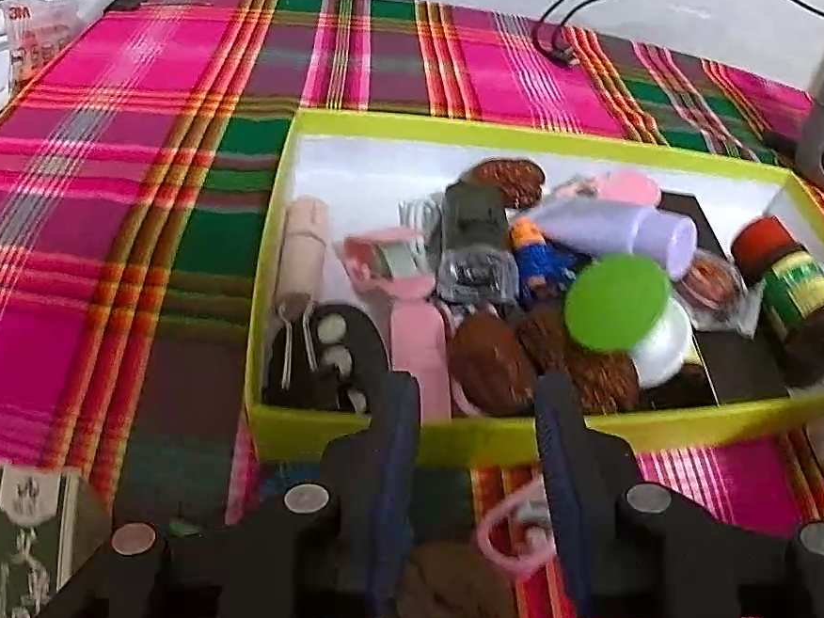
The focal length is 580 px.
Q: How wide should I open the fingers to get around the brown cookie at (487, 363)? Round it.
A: about 2 cm
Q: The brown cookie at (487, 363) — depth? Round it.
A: about 17 cm
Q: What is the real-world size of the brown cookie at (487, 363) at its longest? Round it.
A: about 3 cm
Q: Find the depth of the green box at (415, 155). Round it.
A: about 27 cm
